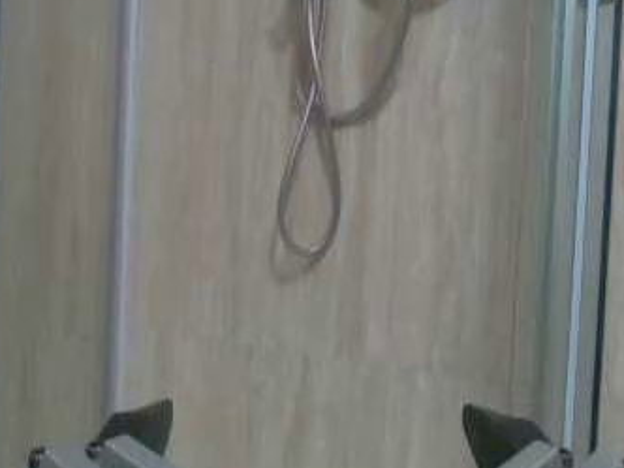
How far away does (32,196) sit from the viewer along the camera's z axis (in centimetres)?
95.8

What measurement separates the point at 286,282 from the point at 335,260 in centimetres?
9.7

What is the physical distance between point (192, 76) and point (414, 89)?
0.43 m

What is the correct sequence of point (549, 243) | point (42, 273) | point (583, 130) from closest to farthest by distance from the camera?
1. point (583, 130)
2. point (549, 243)
3. point (42, 273)

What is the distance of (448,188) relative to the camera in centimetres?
109.2

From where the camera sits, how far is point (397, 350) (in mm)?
1098

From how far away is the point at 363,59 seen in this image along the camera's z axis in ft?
3.71

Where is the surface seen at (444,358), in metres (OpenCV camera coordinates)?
(0.233, 0.161, 1.083)

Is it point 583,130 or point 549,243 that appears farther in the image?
point 549,243

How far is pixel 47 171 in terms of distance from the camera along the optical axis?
0.99 meters

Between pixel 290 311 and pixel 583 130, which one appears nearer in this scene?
pixel 583 130

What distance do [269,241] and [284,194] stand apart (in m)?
0.07

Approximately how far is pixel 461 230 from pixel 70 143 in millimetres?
692

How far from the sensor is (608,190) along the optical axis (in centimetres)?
71.9

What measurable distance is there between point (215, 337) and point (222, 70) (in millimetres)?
387

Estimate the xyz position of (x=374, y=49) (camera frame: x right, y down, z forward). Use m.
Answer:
(0.117, -0.257, 1.127)

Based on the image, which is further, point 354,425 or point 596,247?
point 354,425

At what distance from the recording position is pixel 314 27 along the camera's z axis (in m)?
1.15

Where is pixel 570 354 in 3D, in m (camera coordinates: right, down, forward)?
(0.287, 0.099, 0.688)

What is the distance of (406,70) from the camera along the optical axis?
111.5cm

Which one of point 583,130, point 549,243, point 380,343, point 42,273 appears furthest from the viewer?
point 380,343

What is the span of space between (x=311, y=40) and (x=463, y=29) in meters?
0.28

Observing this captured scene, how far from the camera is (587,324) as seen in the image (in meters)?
0.70
